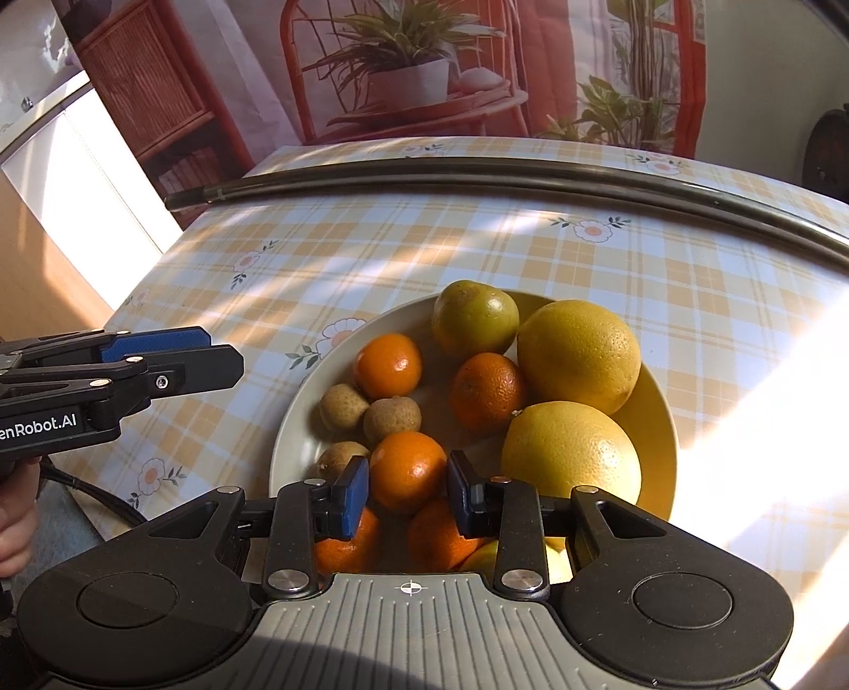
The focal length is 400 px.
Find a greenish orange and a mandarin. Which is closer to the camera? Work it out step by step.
Greenish orange: at (474, 318), depth ≈ 19.3 cm
Mandarin: at (407, 471), depth ≈ 13.6 cm
Comparison: 13.6 < 19.3
Answer: mandarin
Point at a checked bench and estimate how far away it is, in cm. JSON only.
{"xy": [531, 255], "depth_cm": 27.3}
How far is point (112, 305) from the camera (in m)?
1.006
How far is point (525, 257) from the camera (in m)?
0.274
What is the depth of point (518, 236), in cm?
29.0
